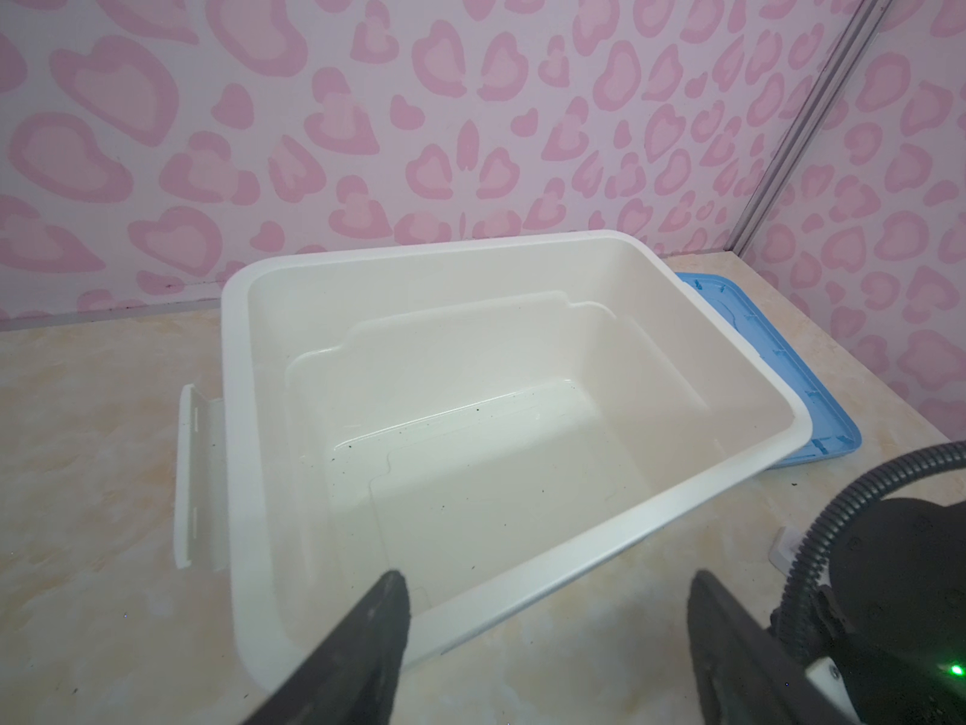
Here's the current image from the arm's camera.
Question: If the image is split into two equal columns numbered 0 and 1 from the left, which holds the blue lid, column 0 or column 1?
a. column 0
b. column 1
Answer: b. column 1

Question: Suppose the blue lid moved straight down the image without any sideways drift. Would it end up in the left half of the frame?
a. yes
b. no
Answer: b. no

